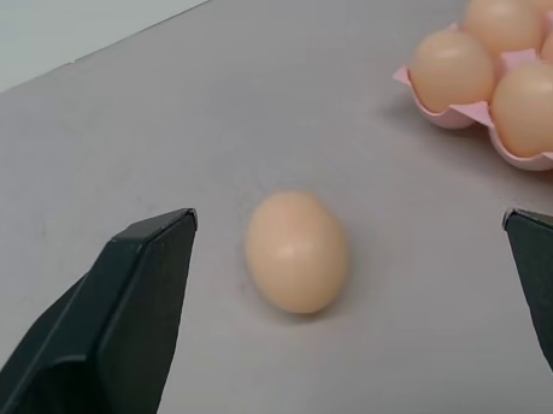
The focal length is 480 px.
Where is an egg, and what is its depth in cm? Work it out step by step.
Position in the image: (296, 250)
Edge pixels: (296, 190), (296, 313)
Apparent span = 313 - 190 = 123 px
Real span ≈ 4.5 cm
Distance = focal length * real span / apparent span = 480 * 4.5 / 123 = 17.6 cm
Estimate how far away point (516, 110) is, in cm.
19.7
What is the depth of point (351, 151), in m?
0.234
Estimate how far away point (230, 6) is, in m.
0.330
